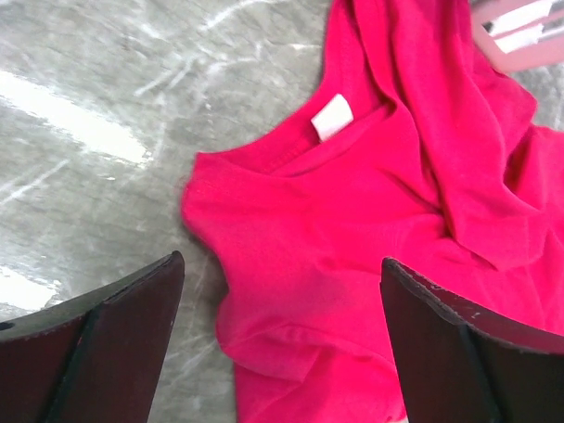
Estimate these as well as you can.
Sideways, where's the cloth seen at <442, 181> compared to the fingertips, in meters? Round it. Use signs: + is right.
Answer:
0.12
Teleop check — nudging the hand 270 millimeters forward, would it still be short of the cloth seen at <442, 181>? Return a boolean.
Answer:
False
